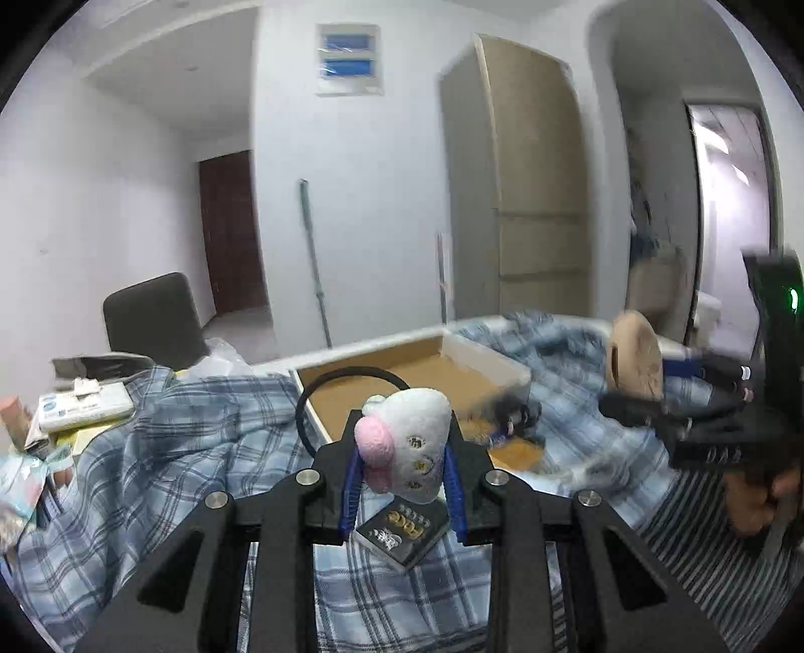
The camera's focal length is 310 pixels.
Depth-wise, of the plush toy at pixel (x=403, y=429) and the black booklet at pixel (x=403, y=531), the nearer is the plush toy.
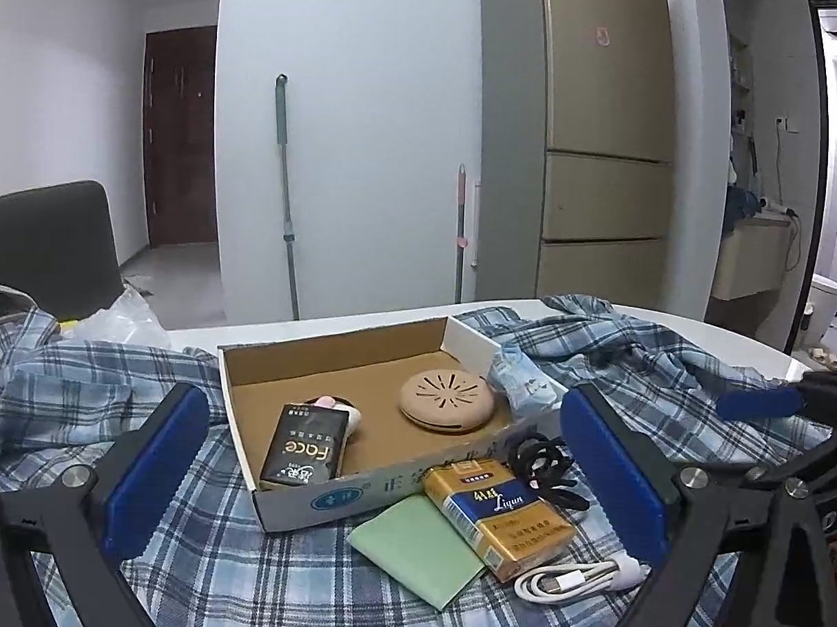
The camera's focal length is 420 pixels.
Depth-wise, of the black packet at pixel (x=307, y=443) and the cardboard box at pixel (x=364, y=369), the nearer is the black packet.
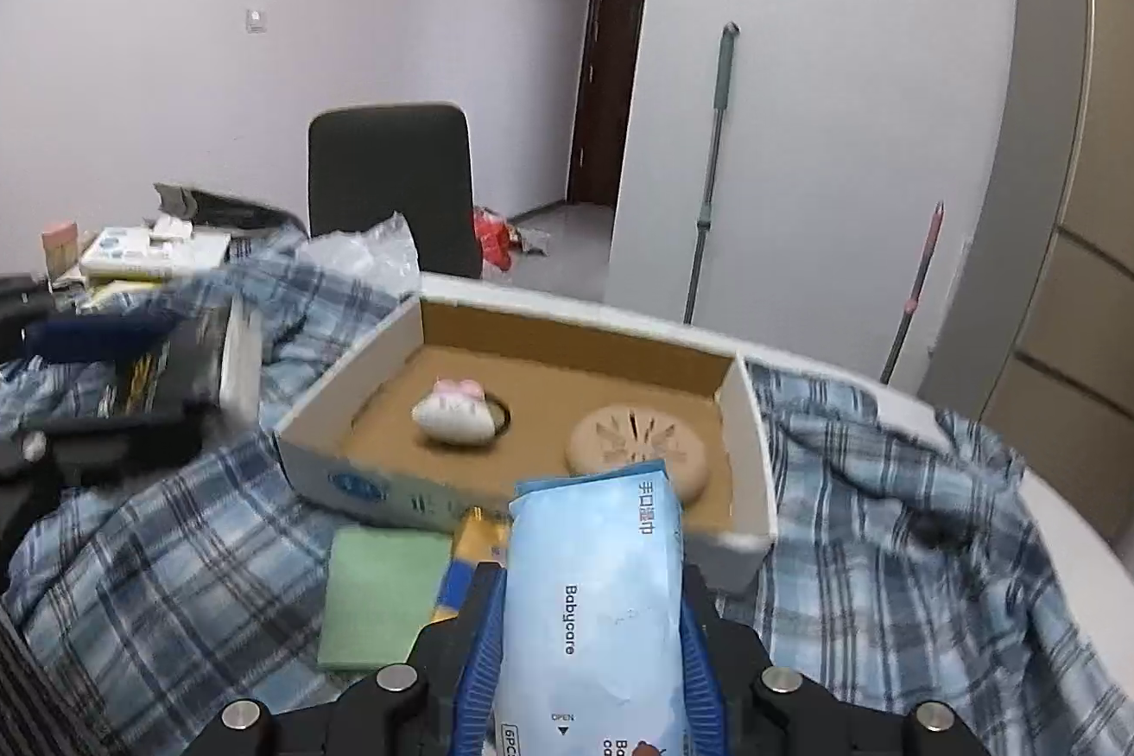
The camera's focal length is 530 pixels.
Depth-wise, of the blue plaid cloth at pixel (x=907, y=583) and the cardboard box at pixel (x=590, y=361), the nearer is the blue plaid cloth.
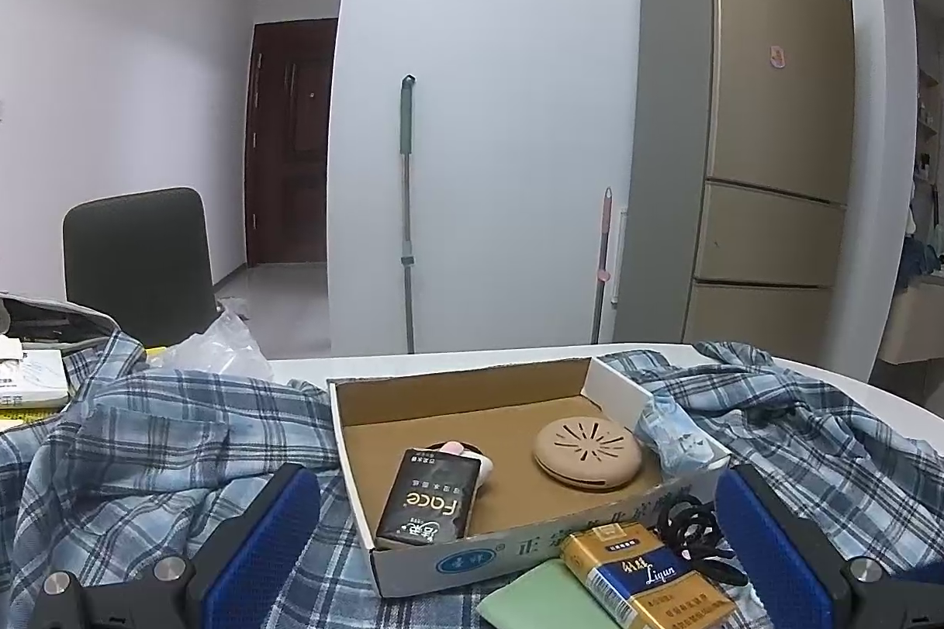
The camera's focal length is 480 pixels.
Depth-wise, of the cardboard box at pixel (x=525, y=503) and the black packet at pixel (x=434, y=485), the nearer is the black packet.
